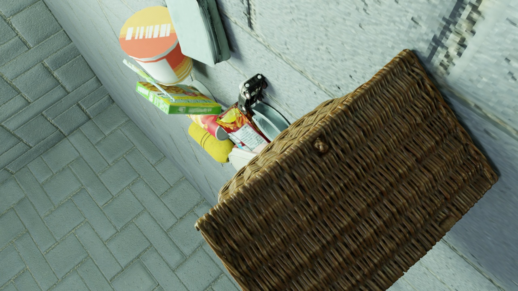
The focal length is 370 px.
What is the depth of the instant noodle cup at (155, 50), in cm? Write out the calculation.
Endpoints: (137, 11), (172, 84)
Real size ≈ 16.9 cm
Size in pixels = √((172 − 137)² + (84 − 11)²) = 81 px
Depth = focal length × real size ÷ size in pixels = 370 × 16.9 ÷ 81 = 77.2 cm
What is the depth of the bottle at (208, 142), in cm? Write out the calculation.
Endpoints: (188, 130), (231, 151)
Real size ≈ 13.8 cm
Size in pixels = √((231 − 188)² + (151 − 130)²) = 48 px
Depth = focal length × real size ÷ size in pixels = 370 × 13.8 ÷ 48 = 106.4 cm
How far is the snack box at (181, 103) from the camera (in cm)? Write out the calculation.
Endpoints: (136, 83), (220, 112)
Real size ≈ 20.2 cm
Size in pixels = √((220 − 136)² + (112 − 83)²) = 89 px
Depth = focal length × real size ÷ size in pixels = 370 × 20.2 ÷ 89 = 84.0 cm
